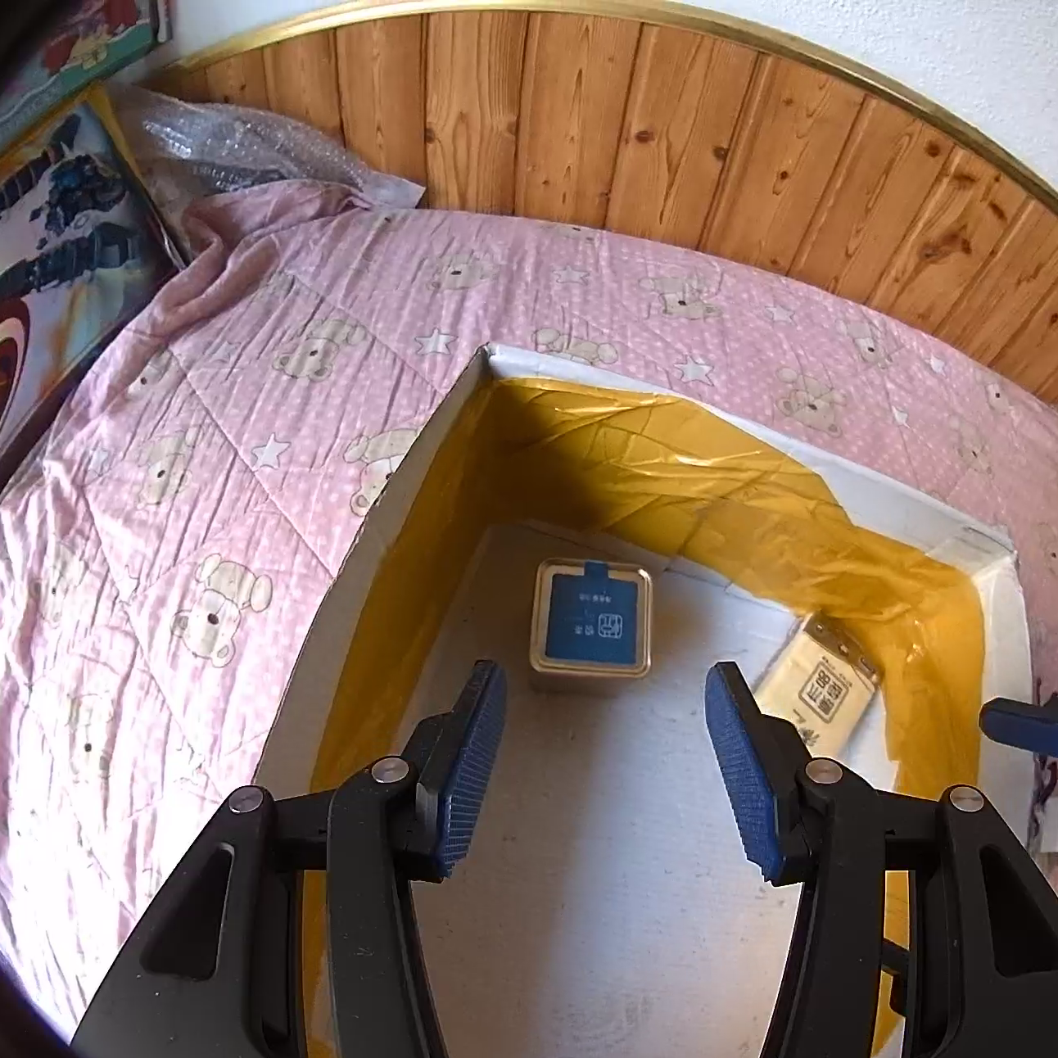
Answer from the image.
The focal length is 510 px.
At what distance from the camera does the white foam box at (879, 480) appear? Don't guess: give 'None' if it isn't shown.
158 mm

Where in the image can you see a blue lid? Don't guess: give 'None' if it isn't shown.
(592, 627)

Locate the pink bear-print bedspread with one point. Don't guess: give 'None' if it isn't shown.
(199, 508)

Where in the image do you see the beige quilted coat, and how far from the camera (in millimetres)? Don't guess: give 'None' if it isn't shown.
None

